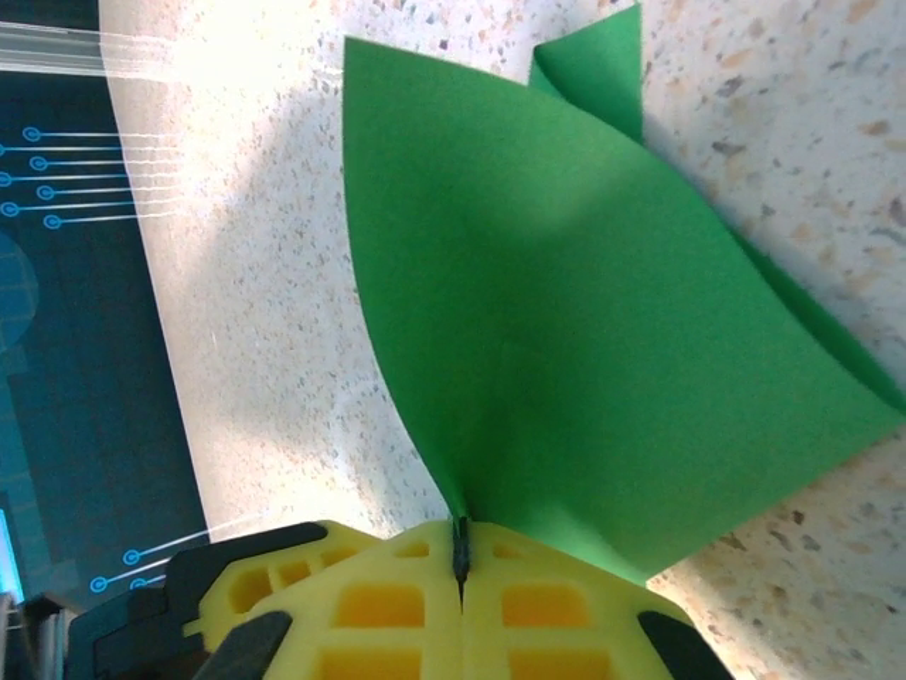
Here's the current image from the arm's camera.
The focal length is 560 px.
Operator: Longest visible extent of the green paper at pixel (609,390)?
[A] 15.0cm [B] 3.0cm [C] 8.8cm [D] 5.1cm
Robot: [C] 8.8cm
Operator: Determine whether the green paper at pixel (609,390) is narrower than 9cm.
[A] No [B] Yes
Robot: [B] Yes
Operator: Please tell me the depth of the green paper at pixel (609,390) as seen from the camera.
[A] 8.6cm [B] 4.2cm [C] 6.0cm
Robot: [A] 8.6cm
